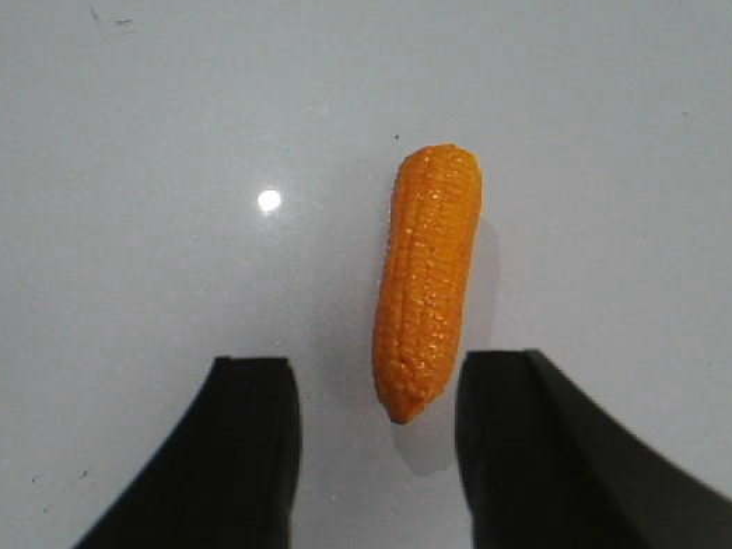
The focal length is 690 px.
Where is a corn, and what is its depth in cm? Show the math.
Pixel: (434, 206)
Edge pixels: (400, 423), (445, 144)
Span in pixels = √((445 - 400)² + (423 - 144)²) = 283 px
True span ≈ 13.5 cm
Depth = focal length × true span / span in pixels = 690 × 13.5 / 283 = 32.9 cm
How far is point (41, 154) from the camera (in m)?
0.404
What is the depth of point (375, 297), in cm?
34.9
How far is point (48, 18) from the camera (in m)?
0.459
